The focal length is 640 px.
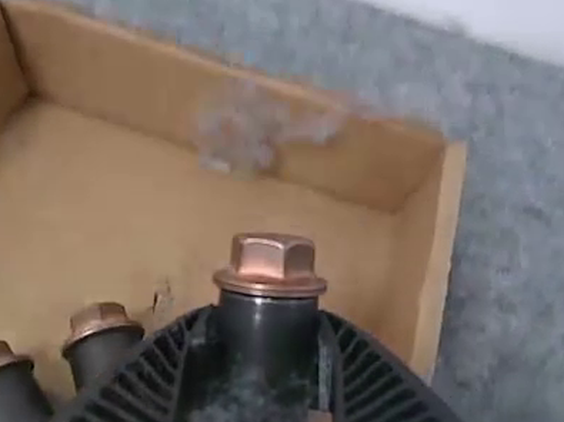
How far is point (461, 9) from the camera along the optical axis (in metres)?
0.291

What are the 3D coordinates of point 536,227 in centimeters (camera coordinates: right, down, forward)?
(9.0, 0.6, 22.6)

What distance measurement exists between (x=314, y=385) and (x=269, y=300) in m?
0.017

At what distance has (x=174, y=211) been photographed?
0.683 ft

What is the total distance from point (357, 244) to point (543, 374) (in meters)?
0.068

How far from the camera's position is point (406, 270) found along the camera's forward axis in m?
0.180

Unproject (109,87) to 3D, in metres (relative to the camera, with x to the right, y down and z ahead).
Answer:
(-0.057, -0.041, 0.213)

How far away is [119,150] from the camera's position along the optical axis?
0.220m

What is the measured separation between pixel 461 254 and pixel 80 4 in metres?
0.180

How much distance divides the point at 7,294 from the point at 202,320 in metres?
0.091

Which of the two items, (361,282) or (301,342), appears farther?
(361,282)

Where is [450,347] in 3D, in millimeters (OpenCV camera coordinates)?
(51, 41, 195)

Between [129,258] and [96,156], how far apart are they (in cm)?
4.2

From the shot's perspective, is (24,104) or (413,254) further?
(24,104)

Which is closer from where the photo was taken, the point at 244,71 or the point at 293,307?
the point at 293,307

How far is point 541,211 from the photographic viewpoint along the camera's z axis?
231 millimetres

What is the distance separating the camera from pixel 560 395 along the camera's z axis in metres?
0.190

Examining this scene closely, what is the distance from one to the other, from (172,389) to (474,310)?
0.129 meters

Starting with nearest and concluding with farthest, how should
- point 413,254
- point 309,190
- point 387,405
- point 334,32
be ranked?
point 387,405 → point 413,254 → point 309,190 → point 334,32

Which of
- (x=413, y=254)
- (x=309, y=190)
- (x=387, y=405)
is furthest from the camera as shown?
(x=309, y=190)

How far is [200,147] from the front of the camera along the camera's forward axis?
0.714ft

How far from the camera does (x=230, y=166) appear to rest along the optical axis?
0.714 feet

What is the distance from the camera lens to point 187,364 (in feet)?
0.361
